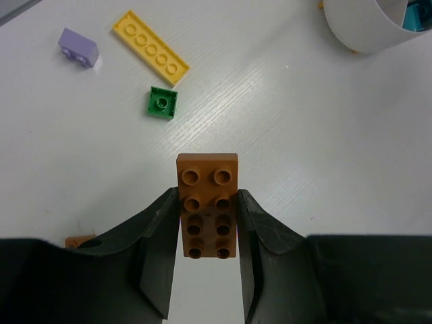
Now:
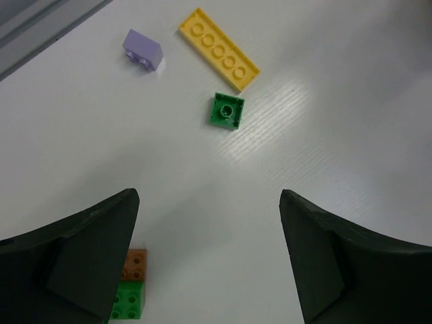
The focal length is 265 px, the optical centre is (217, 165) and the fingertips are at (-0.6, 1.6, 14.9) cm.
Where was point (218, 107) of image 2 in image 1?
[154, 99]
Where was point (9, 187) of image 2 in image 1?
out of view
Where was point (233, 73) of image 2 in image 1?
[166, 69]
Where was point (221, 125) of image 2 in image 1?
[158, 115]
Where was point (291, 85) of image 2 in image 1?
[217, 79]
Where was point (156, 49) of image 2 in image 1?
[92, 47]
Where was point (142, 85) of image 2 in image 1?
[80, 80]
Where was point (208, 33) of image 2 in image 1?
[140, 33]
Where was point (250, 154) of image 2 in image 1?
[186, 140]
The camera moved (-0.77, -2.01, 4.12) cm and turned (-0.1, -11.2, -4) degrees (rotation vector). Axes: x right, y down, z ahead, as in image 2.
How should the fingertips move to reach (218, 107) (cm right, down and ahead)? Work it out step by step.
In image 1: (154, 99)
Lens distortion: small
With the camera's turn undone = (154, 99) rotated by (0.1, 11.2, 4) degrees = (211, 98)
Disparity in y = 98 - 107 = -9 px, too small to triangulate
Depth ~ 28.4 cm
Right of the camera = (x - centre x) * depth / focal length = (218 - 217) * 28.4 / 265 = 0.1 cm
Down from the camera = (y - centre y) * depth / focal length = (107 - 165) * 28.4 / 265 = -6.2 cm
From the fingertips = (right, down, depth) - fingertips = (0.1, -6.2, 28.4) - (-0.6, 1.6, 14.9) = (0.7, -7.8, 13.5) cm
Between the fingers? no
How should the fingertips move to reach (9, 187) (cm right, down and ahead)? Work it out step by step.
In image 1: out of view, so can't triangulate
Depth ~ 27.8 cm
Right of the camera ~ -22.3 cm
Down from the camera ~ 2.3 cm
From the fingertips = (right, down, depth) - fingertips = (-22.3, 2.3, 27.8) - (-0.6, 1.6, 14.9) = (-21.7, 0.7, 12.9) cm
Between the fingers? no
